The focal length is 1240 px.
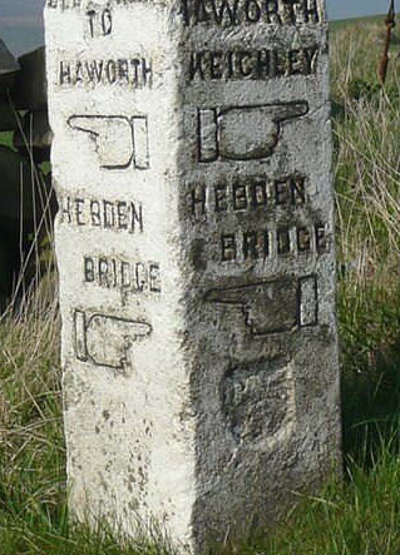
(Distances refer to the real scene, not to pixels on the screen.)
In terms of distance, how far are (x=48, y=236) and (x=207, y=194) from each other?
2.57m

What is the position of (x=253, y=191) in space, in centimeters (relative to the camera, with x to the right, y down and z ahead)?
(14, -23, 329)

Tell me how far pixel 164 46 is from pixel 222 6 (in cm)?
20

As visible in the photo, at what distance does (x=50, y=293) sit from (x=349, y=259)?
133 centimetres

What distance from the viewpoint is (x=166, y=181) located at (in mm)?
3144

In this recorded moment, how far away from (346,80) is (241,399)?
4.89m

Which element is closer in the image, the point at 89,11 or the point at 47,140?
the point at 89,11

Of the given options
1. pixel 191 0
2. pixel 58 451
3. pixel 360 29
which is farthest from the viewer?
pixel 360 29

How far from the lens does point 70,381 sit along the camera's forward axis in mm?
3578

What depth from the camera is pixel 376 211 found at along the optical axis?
5851mm

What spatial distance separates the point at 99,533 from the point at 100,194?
92 centimetres

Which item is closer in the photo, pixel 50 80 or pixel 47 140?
pixel 50 80

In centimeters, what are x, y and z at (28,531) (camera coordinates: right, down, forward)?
(-47, 69, 338)

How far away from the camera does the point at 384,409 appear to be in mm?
4123

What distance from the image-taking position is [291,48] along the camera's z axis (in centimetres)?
331

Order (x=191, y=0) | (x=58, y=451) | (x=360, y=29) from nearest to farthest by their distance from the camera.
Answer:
(x=191, y=0), (x=58, y=451), (x=360, y=29)

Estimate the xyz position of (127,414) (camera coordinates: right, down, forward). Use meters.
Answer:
(-0.20, 0.38, 3.41)

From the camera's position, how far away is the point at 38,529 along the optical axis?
11.3 ft

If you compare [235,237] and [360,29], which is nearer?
[235,237]

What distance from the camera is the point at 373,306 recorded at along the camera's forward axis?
193 inches

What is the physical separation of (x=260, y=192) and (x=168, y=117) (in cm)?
35

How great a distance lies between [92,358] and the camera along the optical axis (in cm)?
348

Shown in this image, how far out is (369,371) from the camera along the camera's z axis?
4.51 metres
